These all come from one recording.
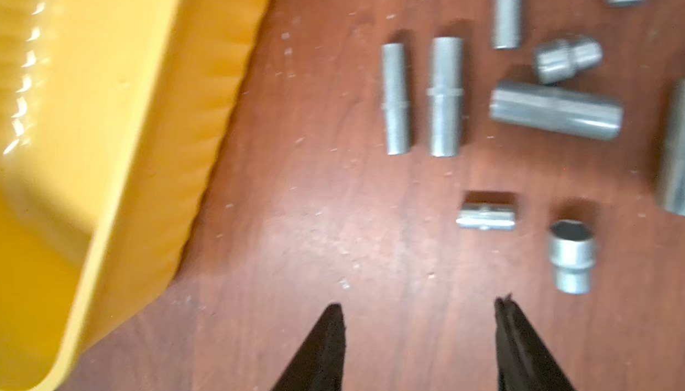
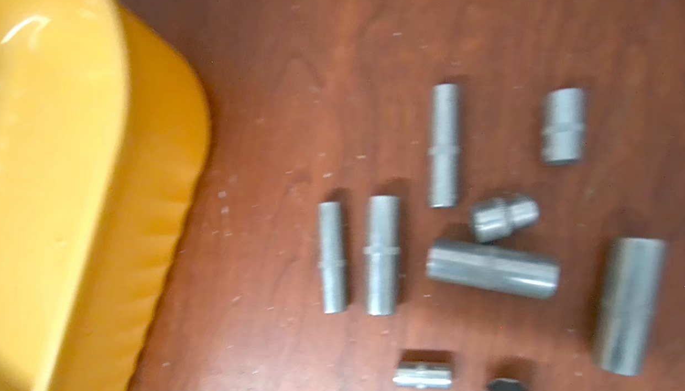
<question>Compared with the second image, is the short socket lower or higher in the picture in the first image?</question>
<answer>Higher</answer>
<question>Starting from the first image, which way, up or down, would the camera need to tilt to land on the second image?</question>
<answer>Up</answer>
